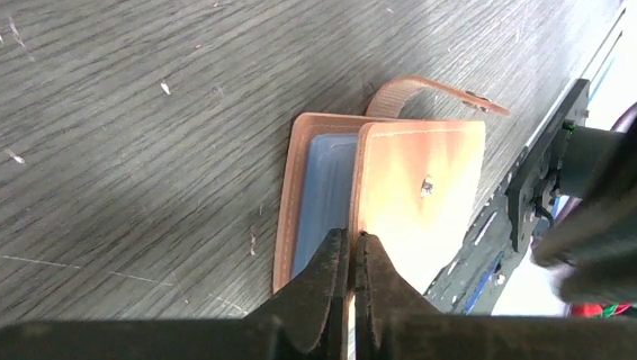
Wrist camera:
Question: Is pixel (525, 298) out past 20cm from the camera?
Answer: Yep.

Question: Tell me the distance from the viewpoint to pixel (26, 272). Roughly is fine. Tell me briefly.
Answer: Close to 10cm.

Question: How far is pixel (42, 52) from me, looking through this camera? Roughly is fine. Tell me briefly.
Answer: Looks like 10cm.

Question: So which is further, pixel (299, 55) or pixel (34, 172)? Answer in a sentence.
Answer: Pixel (299, 55) is farther.

Question: How far off is pixel (516, 82) from whoever took this picture? Roughly is fine. Answer in a sentence.
Answer: I'd say 32cm.

Question: Pixel (516, 82) is how far from pixel (525, 298)? Roughly is fine. Answer in a sentence.
Answer: It's about 24cm.

Question: how far away is pixel (379, 278) from the camera in this shot
Roughly is fine. Answer in a sentence.
Answer: The depth is 10cm.

